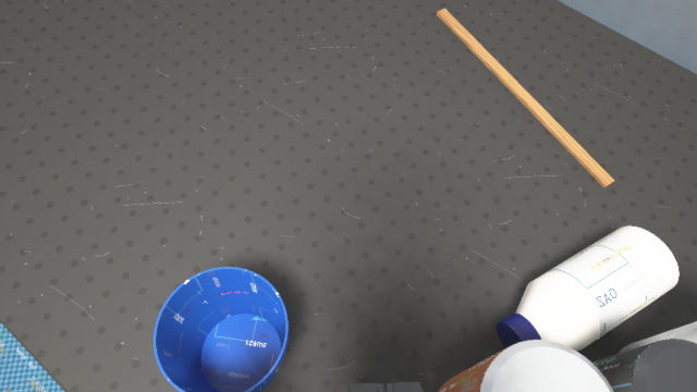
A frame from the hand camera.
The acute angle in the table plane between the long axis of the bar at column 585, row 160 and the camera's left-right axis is 58 deg.
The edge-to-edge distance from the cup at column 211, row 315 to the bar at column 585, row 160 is 29.1cm.
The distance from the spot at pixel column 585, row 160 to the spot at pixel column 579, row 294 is 15.4cm.
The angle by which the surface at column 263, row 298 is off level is 84 deg.
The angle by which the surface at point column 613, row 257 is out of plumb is 65 deg.
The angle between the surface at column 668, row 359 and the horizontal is 0 deg.
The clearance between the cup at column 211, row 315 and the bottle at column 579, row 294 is 14.2cm.
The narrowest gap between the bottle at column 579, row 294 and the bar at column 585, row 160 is 5.6cm.
